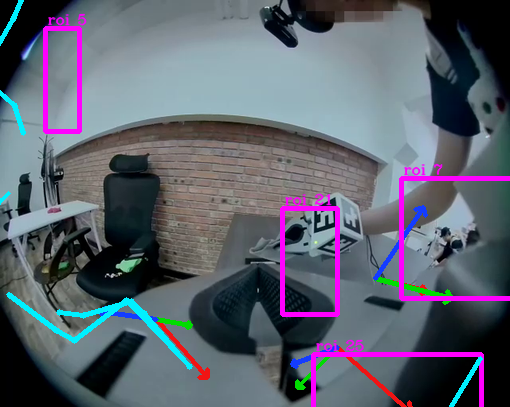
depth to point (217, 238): 95.1 cm
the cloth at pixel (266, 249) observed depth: 28.9 cm
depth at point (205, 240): 95.0 cm
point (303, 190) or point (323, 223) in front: point (323, 223)
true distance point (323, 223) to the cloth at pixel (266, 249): 16.1 cm
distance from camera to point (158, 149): 78.0 cm
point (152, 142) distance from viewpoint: 76.3 cm
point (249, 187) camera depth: 89.1 cm
